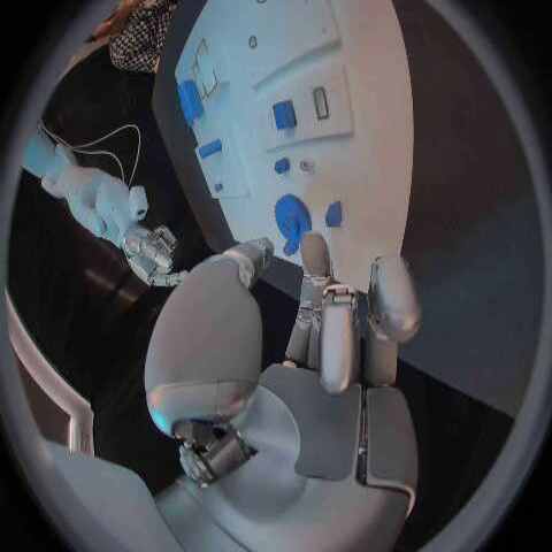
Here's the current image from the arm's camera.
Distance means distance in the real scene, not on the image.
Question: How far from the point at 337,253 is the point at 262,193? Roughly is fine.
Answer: Around 14 cm.

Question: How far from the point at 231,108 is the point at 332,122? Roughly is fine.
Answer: Around 15 cm.

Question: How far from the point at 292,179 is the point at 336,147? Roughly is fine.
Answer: Around 7 cm.

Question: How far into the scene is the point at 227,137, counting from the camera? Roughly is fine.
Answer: It's about 21 cm away.

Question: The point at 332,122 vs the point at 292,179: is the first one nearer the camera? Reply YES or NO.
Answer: YES

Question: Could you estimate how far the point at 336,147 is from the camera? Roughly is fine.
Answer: Approximately 13 cm.

